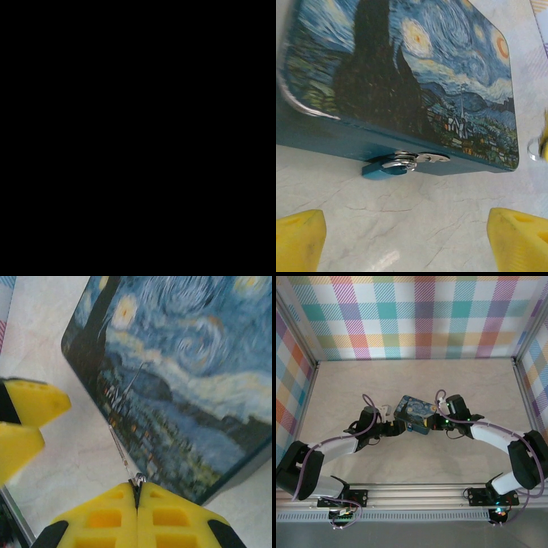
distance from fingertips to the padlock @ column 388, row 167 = 5.9 cm.
